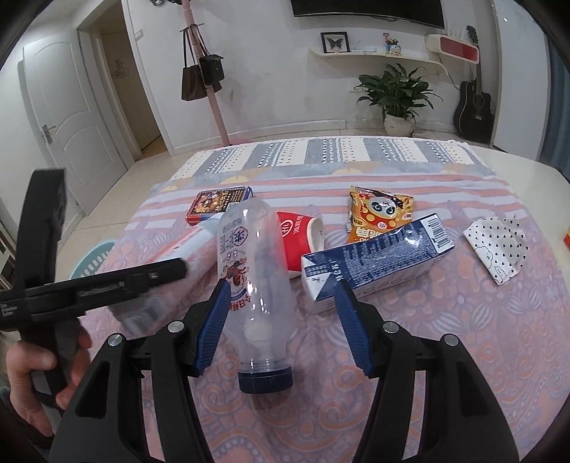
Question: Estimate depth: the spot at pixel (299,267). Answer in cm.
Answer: 19.9

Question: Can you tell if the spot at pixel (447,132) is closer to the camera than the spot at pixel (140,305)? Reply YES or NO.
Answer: NO

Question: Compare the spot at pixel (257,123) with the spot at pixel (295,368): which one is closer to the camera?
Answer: spot at pixel (295,368)

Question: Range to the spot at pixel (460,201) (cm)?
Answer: 24.3

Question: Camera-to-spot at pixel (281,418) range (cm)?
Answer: 12.6

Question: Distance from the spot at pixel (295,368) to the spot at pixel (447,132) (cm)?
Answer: 203.2

